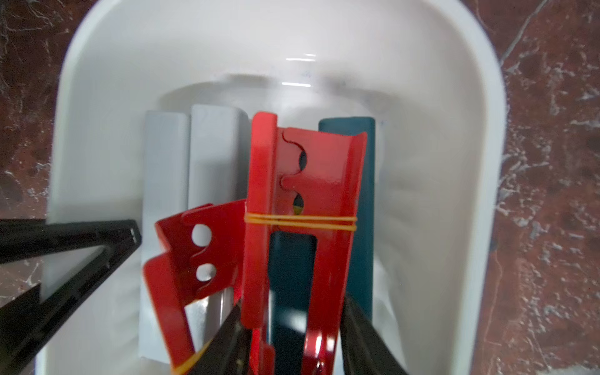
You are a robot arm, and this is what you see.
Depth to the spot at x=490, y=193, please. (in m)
0.064 m
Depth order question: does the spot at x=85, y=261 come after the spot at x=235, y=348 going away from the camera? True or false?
true
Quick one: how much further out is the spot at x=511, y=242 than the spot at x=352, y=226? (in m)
0.042 m
